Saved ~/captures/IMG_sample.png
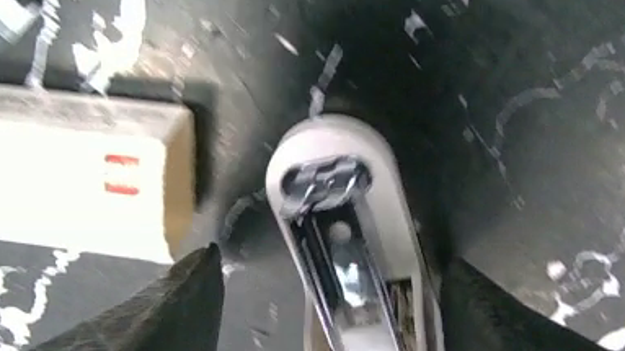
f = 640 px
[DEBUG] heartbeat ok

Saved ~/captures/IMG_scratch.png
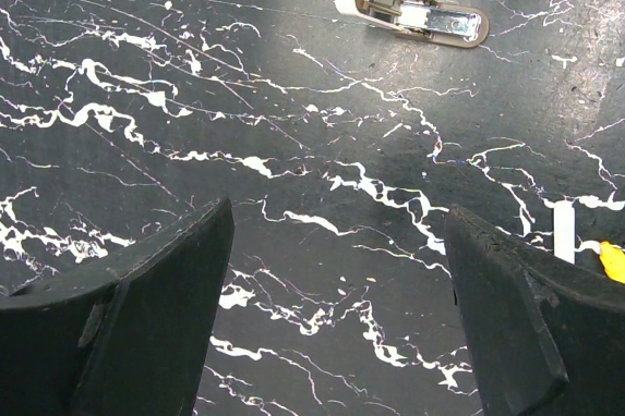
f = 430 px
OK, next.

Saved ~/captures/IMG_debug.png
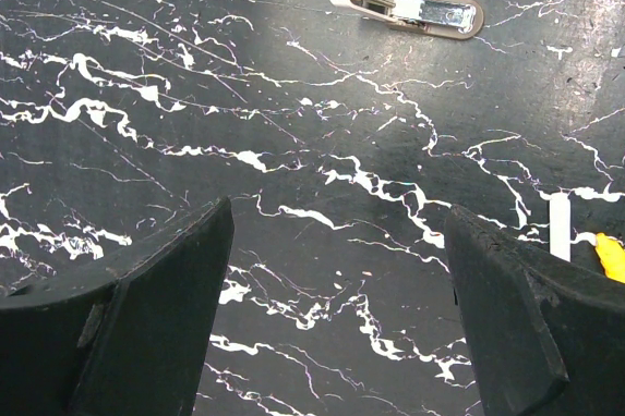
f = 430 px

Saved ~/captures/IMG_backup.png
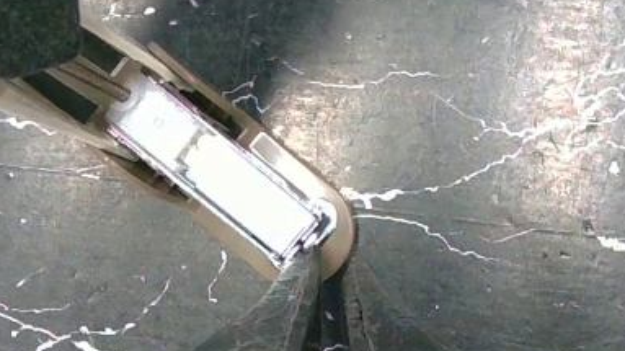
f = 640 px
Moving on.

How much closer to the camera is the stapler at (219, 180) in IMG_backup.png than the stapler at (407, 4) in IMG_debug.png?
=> 146 mm
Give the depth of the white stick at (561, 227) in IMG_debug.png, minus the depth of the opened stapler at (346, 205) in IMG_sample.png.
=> 176 mm
